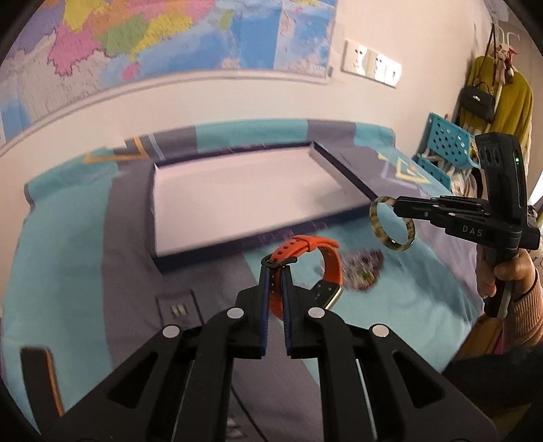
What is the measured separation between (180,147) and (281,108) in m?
0.231

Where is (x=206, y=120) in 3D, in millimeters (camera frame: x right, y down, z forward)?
(-132, -197, 367)

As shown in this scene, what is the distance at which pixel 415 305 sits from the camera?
0.623 feet

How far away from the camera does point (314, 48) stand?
335 mm

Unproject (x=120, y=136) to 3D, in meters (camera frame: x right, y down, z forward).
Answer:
(-0.293, -0.159, 0.298)

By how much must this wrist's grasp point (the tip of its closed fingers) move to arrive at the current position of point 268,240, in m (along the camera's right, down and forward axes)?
(-0.005, -0.012, 0.093)

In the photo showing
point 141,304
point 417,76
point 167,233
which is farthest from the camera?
point 417,76

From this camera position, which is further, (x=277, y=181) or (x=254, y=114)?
(x=254, y=114)

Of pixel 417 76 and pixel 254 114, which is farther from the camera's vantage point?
pixel 417 76

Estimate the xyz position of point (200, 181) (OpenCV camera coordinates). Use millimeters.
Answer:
(-112, -58, 301)

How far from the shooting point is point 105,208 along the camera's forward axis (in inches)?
9.33

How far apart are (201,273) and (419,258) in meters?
0.286

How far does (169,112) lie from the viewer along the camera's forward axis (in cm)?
31.9

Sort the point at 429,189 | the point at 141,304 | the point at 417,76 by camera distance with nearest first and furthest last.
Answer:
1. the point at 141,304
2. the point at 429,189
3. the point at 417,76

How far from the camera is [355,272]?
0.712ft

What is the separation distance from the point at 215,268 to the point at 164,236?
0.249ft

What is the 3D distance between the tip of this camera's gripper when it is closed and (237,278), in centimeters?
8.2

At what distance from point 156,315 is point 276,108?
1.428 feet

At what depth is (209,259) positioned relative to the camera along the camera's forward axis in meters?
0.198

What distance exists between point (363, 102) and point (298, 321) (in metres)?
0.609

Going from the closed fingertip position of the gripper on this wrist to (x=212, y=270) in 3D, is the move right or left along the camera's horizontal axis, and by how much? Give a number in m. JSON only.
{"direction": "left", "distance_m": 0.062}

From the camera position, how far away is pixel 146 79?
254mm

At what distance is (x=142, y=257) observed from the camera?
0.196m

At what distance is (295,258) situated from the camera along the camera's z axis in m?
0.137

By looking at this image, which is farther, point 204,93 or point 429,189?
point 429,189

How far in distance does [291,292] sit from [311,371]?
0.362 ft

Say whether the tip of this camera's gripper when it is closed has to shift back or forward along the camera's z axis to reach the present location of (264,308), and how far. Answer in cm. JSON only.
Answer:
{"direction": "back", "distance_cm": 5.0}
